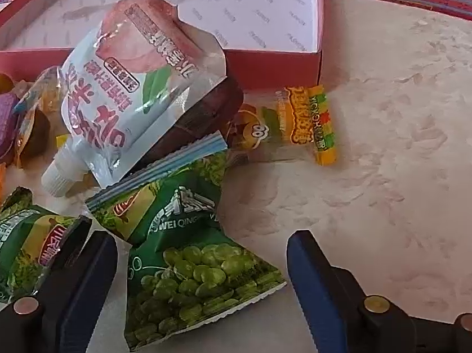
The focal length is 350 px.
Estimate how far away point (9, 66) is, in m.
0.23
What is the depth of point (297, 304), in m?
0.12
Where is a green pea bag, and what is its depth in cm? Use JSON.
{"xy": [191, 276], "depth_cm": 10.6}
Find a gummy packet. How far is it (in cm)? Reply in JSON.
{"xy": [285, 123], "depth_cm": 15.0}
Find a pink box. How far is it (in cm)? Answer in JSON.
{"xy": [260, 2], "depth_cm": 26.8}
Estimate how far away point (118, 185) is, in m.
0.13
